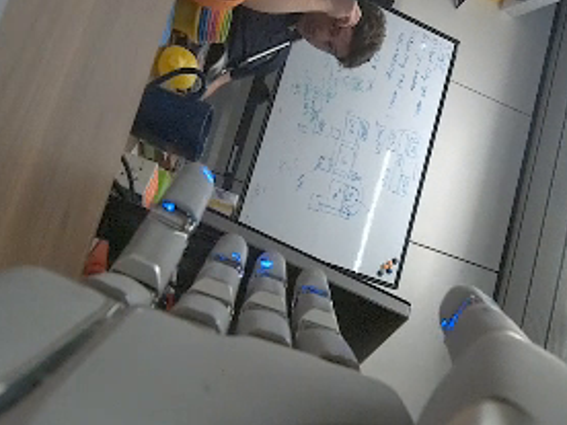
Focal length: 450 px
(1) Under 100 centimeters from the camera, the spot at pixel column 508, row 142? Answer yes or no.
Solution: No.
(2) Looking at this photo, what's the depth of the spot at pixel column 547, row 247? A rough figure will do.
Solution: About 208 centimeters.
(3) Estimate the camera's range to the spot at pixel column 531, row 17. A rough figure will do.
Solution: The depth is 234 centimeters.
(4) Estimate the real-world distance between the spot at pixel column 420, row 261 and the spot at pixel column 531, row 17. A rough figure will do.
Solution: Around 140 centimeters, point to point.
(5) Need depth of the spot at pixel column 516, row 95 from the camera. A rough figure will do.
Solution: It's roughly 230 centimeters from the lens.
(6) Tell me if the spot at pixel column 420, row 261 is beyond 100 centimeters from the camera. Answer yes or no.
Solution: Yes.
